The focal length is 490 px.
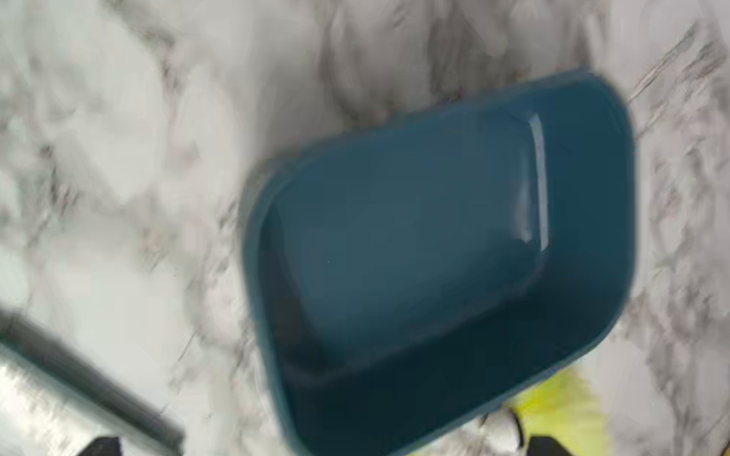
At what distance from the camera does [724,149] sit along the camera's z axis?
0.463m

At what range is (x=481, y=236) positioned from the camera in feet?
1.151

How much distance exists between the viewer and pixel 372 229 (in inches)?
12.09

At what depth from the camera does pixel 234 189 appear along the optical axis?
0.849 ft

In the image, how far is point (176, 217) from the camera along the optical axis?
0.811 ft

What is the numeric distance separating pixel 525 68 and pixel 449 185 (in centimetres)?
9.2

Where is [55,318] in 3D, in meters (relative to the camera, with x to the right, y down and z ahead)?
(-0.154, 0.042, 0.230)

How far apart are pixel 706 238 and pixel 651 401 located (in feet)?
0.486

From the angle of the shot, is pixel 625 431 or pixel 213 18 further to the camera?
pixel 625 431

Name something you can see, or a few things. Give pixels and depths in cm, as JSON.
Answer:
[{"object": "bare box", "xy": [591, 221], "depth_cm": 34.1}]

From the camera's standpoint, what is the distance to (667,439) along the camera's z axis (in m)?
0.522

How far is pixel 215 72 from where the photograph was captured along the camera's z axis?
0.239 meters

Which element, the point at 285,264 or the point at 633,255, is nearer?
the point at 285,264

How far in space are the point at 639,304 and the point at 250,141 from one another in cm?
36.8

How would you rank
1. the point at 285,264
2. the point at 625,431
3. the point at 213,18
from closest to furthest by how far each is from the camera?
the point at 213,18, the point at 285,264, the point at 625,431

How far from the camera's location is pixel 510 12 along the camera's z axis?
0.319 m

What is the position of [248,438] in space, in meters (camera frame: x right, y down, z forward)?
(-0.072, 0.118, 0.299)

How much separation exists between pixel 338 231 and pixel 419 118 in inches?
3.25
